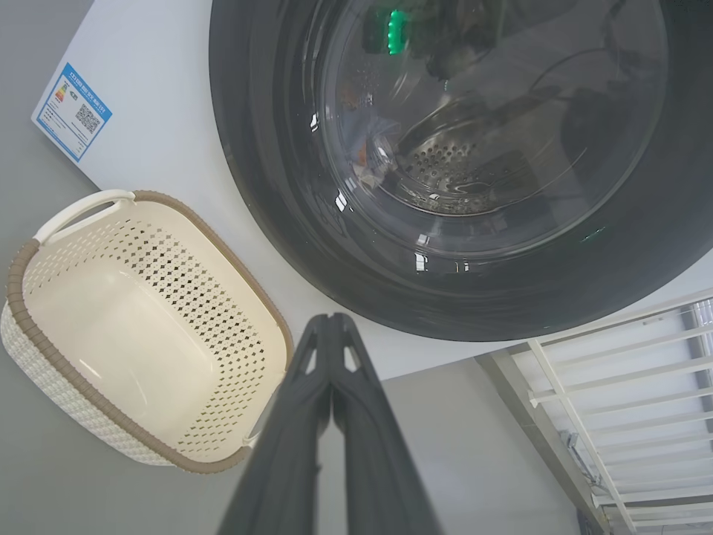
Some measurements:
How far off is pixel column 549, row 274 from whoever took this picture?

Around 36.1 cm.

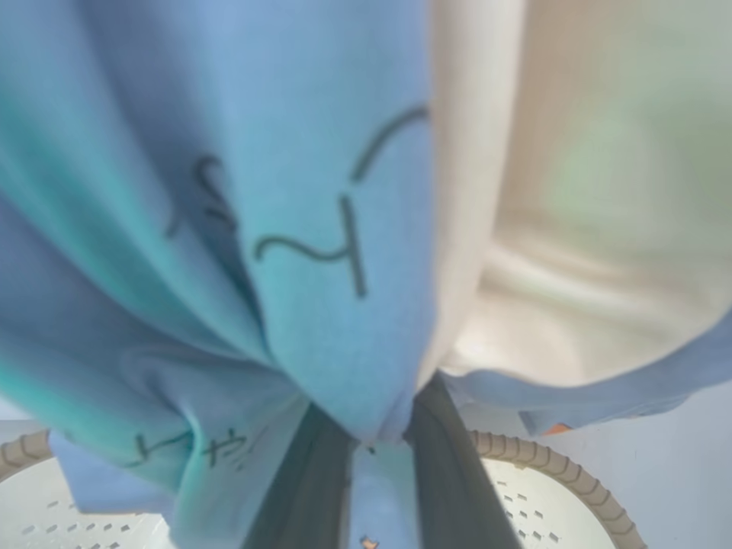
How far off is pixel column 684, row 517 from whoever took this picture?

Around 27.2 cm.

